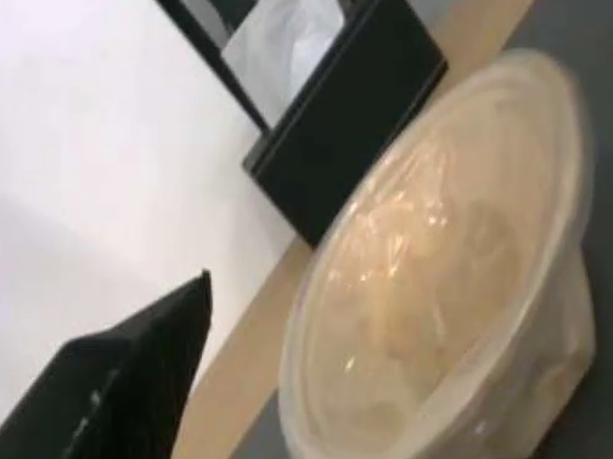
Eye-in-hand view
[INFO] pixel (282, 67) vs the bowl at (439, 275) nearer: The bowl at (439, 275).
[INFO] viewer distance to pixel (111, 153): 27.0in.
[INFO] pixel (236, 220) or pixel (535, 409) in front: Pixel (535, 409).
